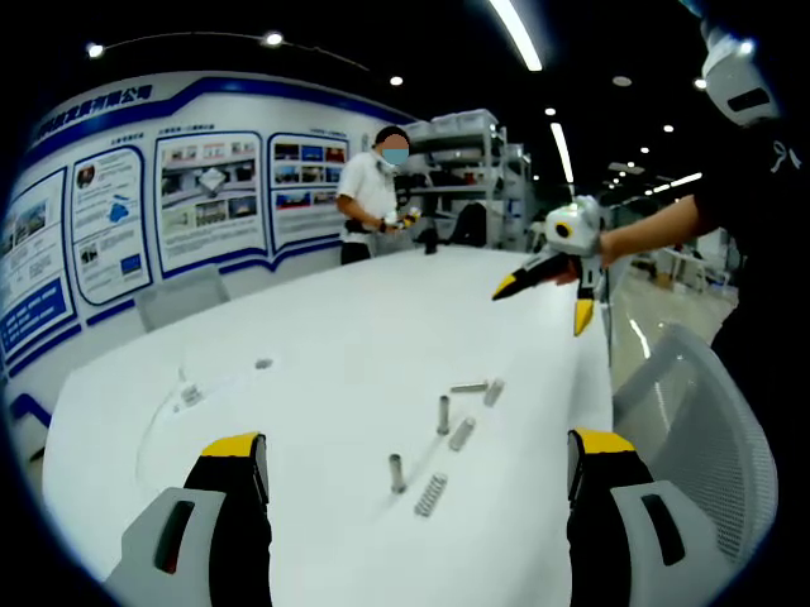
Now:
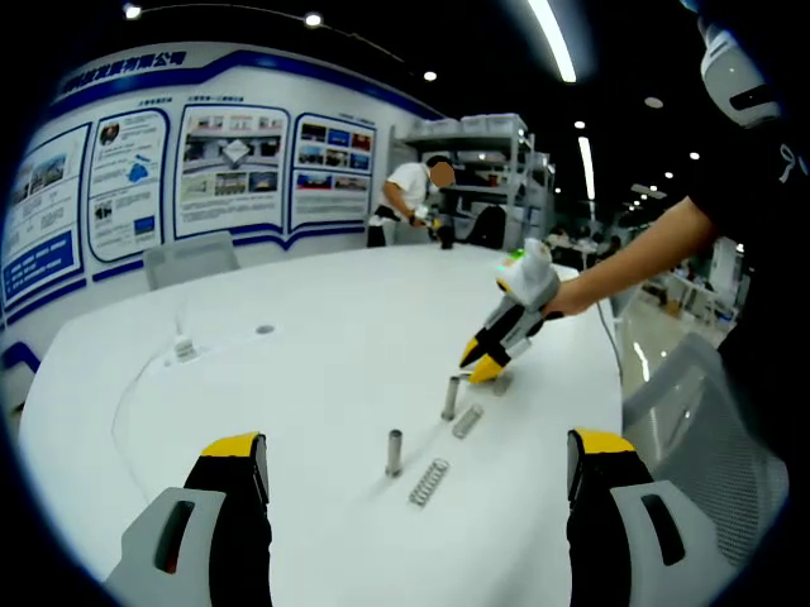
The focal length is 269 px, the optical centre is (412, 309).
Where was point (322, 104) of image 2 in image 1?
[292, 122]
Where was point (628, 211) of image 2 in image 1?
[608, 190]
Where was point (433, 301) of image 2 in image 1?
[421, 314]
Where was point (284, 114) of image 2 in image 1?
[255, 137]
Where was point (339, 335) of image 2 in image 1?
[334, 362]
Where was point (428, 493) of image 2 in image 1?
[431, 505]
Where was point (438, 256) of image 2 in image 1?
[424, 261]
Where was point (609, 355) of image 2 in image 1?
[599, 347]
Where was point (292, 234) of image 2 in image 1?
[278, 255]
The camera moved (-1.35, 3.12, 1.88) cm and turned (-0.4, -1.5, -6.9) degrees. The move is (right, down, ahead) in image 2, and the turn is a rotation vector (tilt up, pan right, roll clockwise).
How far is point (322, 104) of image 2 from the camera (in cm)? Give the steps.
In image 1: (292, 122)
Lens distortion: too large to triangulate
Depth ~ 181.1 cm
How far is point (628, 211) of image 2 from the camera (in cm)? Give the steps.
In image 1: (608, 190)
Lens distortion: too large to triangulate
Depth ~ 369.8 cm
